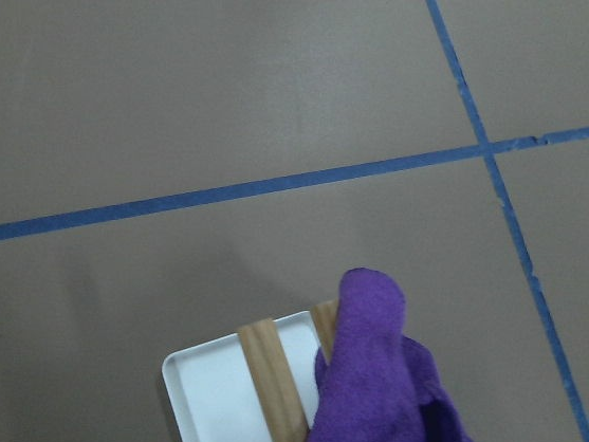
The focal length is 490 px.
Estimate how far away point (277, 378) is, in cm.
22.1
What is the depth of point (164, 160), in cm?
33.5
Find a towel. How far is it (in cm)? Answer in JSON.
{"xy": [378, 423], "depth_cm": 19.6}
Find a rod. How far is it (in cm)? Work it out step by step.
Position in the image: (272, 391)
Opposite edges: (260, 403), (298, 391)
Size in pixels = sqrt((298 - 260)^2 + (403 - 391)^2) = 40 px
True size ≈ 1.7 cm
Distance from the camera = focal length * true size / size in pixels = 490 * 1.7 / 40 = 20.8 cm
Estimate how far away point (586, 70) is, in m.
0.428
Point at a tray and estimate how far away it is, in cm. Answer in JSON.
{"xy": [213, 413], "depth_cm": 30.4}
